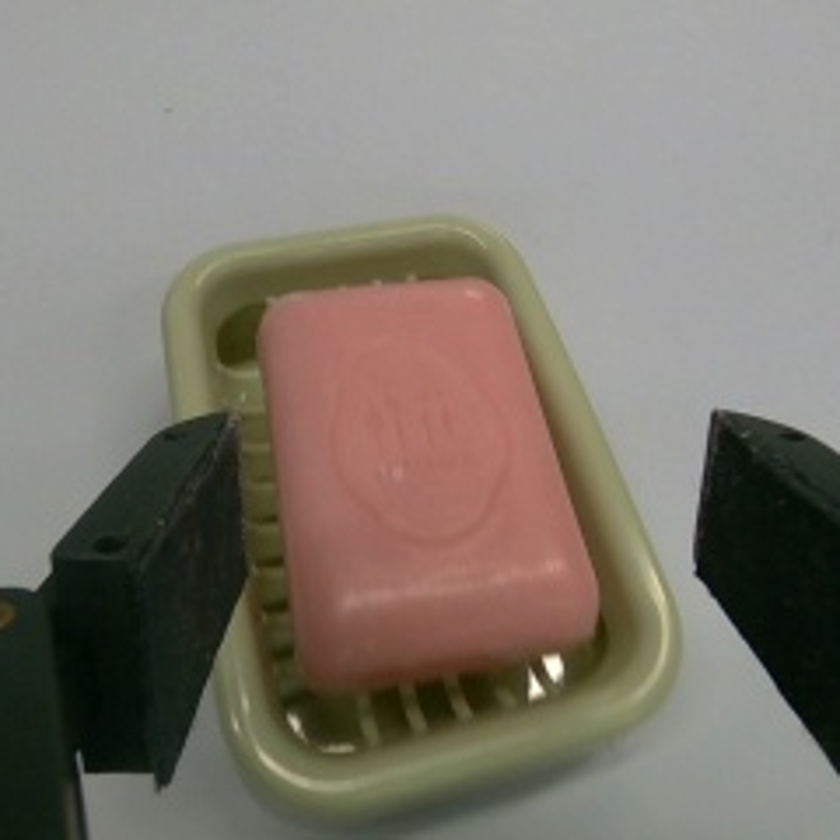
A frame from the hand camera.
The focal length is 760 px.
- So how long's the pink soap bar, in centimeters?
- About 7.6 centimeters
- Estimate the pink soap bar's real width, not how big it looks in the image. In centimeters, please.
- About 5.0 centimeters
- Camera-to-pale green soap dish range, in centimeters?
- About 12.5 centimeters
